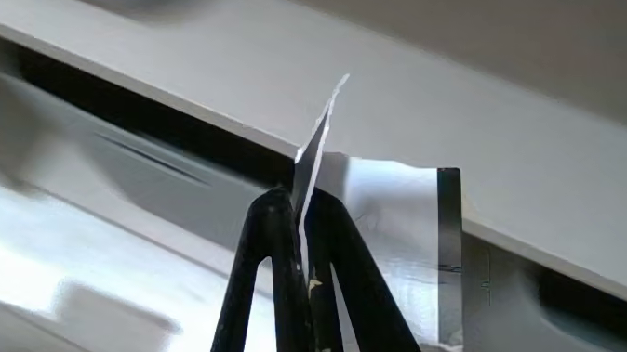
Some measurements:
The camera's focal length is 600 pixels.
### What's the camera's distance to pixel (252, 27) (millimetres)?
290 millimetres.

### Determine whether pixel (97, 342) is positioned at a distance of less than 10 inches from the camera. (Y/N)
N.

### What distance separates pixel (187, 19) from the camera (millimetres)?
290 millimetres.

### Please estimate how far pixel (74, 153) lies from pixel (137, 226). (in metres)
0.121 metres.

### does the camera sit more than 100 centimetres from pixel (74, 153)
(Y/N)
N.

